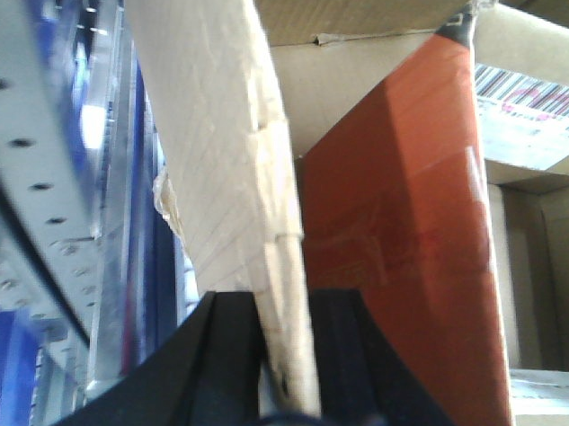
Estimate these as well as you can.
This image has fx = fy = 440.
Input: which of the barcode label near [522, 97] and the spot at [565, 133] does the camera see from farther away
Output: The spot at [565, 133]
Input: Find the distance between the spot at [516, 246] and the camera. Report lengths in millimeters. Roughly is fine. Write numbers in words.
Output: Three hundred thirty millimetres
Input: Please tell me the depth of the spot at [250, 126] as seen from the camera. Report lengths in millimeters. Roughly is fine. Write numbers in words.
Output: Eighty-five millimetres
Input: Looking at this photo, what's the depth of the spot at [565, 230] in millimeters? Roughly is fine. Write numbers in words.
Output: Three hundred thirty millimetres
